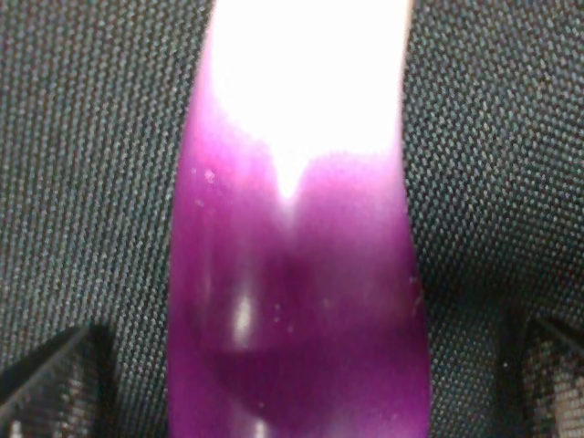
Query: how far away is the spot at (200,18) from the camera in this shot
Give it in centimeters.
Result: Around 11.0 centimeters.
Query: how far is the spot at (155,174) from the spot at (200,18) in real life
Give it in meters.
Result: Around 0.034 meters.
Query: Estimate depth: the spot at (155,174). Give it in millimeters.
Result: Around 120 millimeters.
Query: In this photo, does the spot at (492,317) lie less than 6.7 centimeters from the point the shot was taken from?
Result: No.
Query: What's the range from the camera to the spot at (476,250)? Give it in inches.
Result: Around 4.9 inches.
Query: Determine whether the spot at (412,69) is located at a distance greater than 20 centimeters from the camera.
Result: No.
